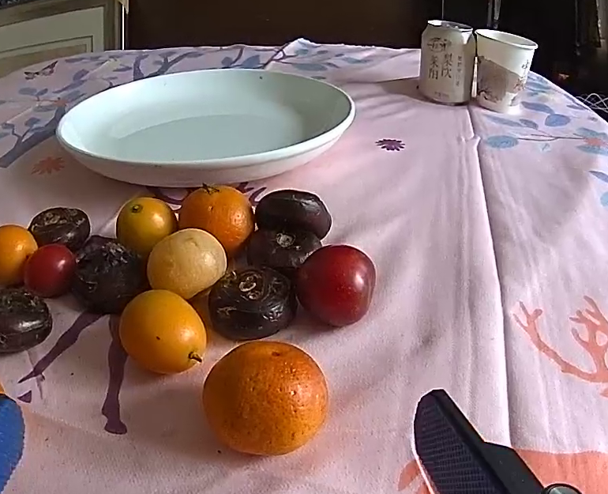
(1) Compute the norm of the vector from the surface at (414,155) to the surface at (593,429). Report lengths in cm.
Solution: Approximately 27.7 cm.
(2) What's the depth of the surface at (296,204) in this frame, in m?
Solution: 0.271 m.
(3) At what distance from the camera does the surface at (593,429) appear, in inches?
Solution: 7.2 in, roughly.
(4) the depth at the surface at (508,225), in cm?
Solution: Roughly 31.8 cm from the viewpoint.
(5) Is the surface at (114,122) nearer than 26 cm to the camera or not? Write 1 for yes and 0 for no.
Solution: 0
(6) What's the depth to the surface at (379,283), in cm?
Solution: Close to 26.8 cm.
